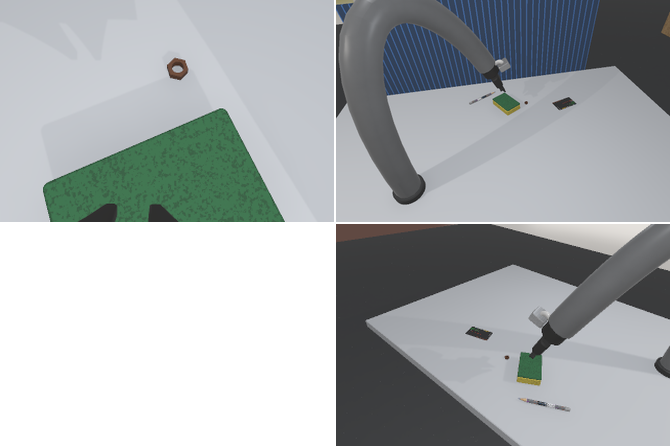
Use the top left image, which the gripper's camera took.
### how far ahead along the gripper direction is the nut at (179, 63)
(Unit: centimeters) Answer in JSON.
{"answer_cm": 10.1}

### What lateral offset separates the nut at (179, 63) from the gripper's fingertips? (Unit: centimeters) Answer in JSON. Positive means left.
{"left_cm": -2.1}

